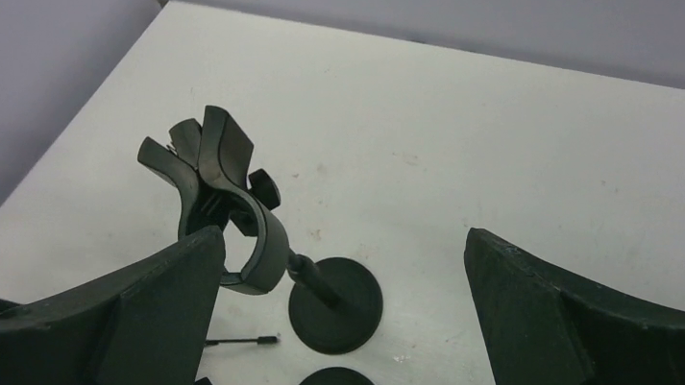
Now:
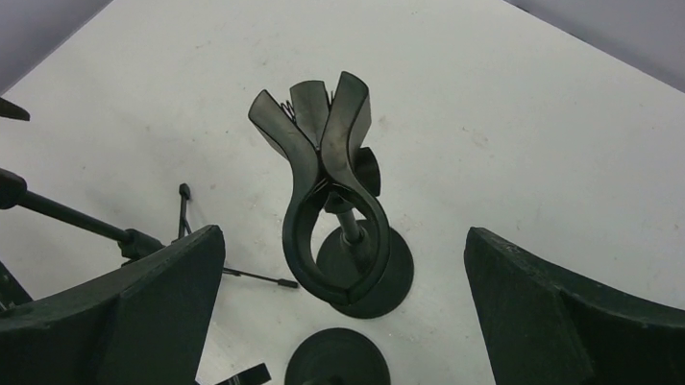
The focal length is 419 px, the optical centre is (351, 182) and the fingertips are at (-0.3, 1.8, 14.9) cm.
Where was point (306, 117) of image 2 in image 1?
[185, 148]
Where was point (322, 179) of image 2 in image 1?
[210, 194]
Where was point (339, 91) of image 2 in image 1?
[205, 120]
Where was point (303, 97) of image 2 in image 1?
[179, 134]
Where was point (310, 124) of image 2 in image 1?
[189, 152]
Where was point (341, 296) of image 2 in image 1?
[236, 279]
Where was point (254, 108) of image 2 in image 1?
[141, 153]
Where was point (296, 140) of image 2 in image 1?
[178, 167]
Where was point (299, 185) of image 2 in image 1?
[185, 201]
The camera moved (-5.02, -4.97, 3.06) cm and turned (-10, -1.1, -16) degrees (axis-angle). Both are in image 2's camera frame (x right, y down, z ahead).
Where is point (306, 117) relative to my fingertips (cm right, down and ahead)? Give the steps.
In image 1: (185, 148)
Lens distortion: small
Without the rotation = (185, 148) rotated by (10, 1.1, 16) degrees = (214, 28)
Parallax in x = 214 - 306 = -92 px
Pixels from centre = 214 - 351 = -137 px
Depth = (focal length * move right - pixels from centre * move ahead) / parallax = (419 * (-5.02) - (-137) * 3.06) / (-92) = (-2103.38 - (-419.22)) / (-92) = -1684.16 / (-92) = 18.3 cm
Right of the camera = (x - centre x) * depth / focal length = (306 - 351) * 18.3 / 419 = -2.0 cm
Down from the camera = (y - centre y) * depth / focal length = (117 - 182) * 18.3 / 419 = -2.8 cm
From the fingertips = (right, down, depth) - fingertips = (-2.0, -2.8, 18.3) - (-0.3, 1.8, 14.9) = (-1.7, -4.6, 3.4) cm
Between the fingers? no
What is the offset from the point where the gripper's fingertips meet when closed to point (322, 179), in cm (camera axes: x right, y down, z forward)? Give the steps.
In image 1: (210, 194)
Lens distortion: small
Without the rotation = (210, 194) rotated by (10, 1.1, 16) degrees = (229, 83)
Parallax in y = 83 - 179 = -96 px
Pixels from centre = 83 - 182 = -99 px
Depth = (focal length * move down - pixels from centre * move ahead) / parallax = (419 * (-4.97) - (-99) * 3.06) / (-96) = (-2082.43 - (-302.94)) / (-96) = -1779.49 / (-96) = 18.5 cm
Right of the camera = (x - centre x) * depth / focal length = (322 - 351) * 18.5 / 419 = -1.3 cm
Down from the camera = (y - centre y) * depth / focal length = (179 - 182) * 18.5 / 419 = -0.1 cm
From the fingertips = (right, down, depth) - fingertips = (-1.3, -0.1, 18.5) - (-0.3, 1.8, 14.9) = (-1.0, -1.9, 3.6) cm
Between the fingers? no
